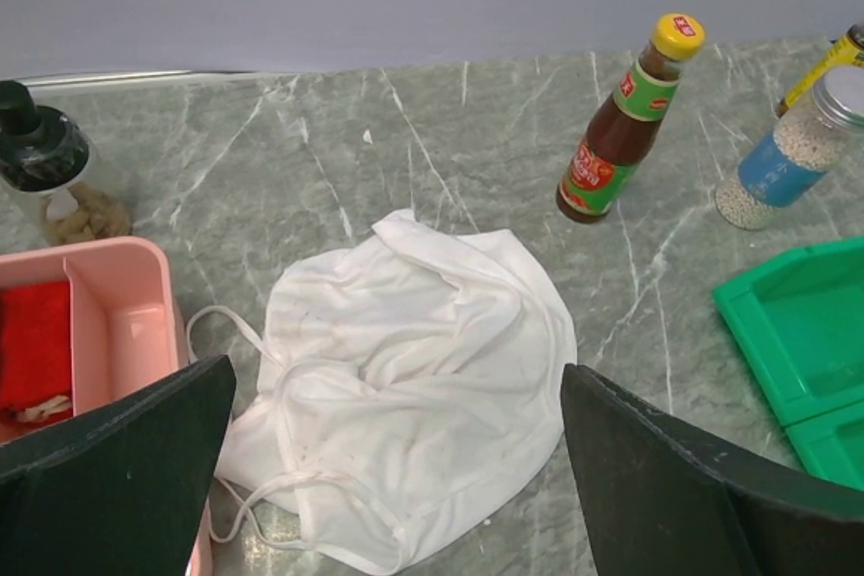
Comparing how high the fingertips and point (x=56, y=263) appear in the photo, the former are lower.
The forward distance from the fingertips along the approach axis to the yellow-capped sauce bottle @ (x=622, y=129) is 30.4 centimeters.
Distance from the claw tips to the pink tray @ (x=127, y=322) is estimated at 36.3 centimeters.
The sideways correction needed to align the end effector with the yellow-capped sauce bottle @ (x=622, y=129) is 15.6 centimeters to the right.
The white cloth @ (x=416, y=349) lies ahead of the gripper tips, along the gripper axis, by 17.2 centimeters.
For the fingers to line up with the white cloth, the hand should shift 0.1 centimeters to the right.
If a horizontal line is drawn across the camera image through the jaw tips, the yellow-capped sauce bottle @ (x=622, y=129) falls above it.
